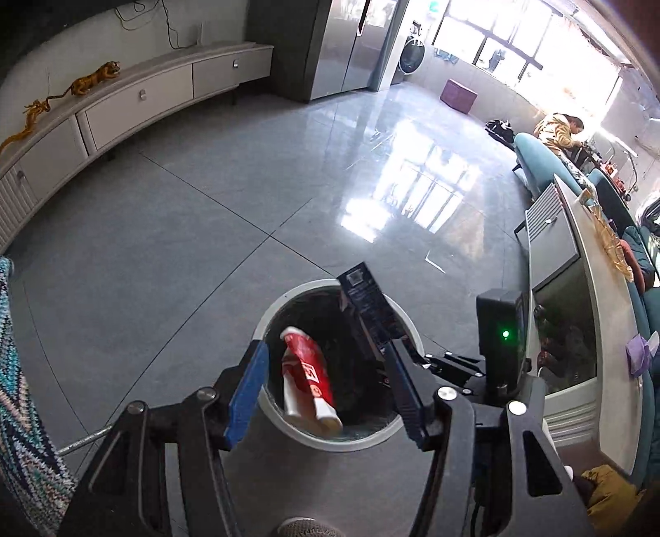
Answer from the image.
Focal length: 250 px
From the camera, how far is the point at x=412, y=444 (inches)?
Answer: 19.8
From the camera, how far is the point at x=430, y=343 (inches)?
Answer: 26.0
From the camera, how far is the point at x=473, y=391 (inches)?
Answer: 6.4
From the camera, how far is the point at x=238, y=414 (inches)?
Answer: 3.1
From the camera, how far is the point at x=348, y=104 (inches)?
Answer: 58.0
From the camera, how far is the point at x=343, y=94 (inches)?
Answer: 62.2
